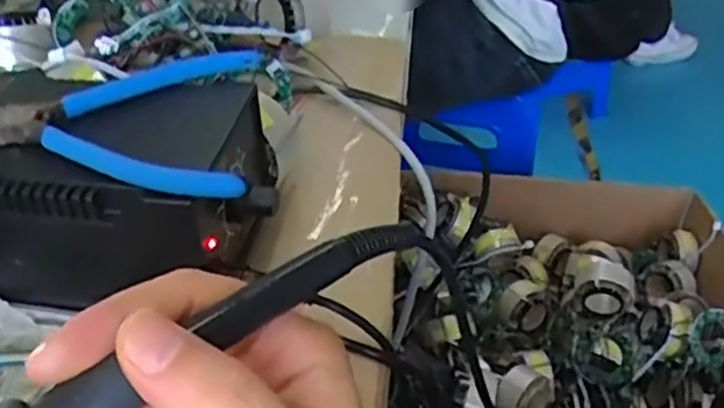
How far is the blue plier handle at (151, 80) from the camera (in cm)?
37.7
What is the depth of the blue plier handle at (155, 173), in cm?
31.3
